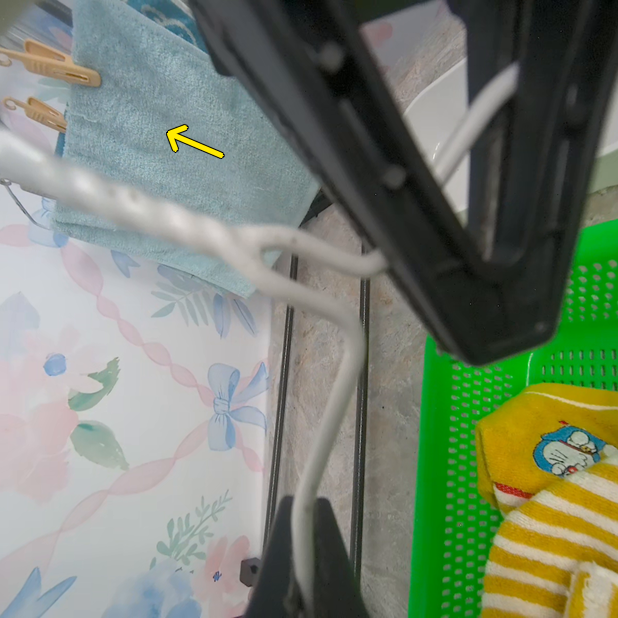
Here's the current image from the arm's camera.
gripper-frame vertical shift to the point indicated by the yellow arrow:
3.2in up.
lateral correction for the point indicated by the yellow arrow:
Left.
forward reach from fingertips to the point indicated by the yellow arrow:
14.6in.
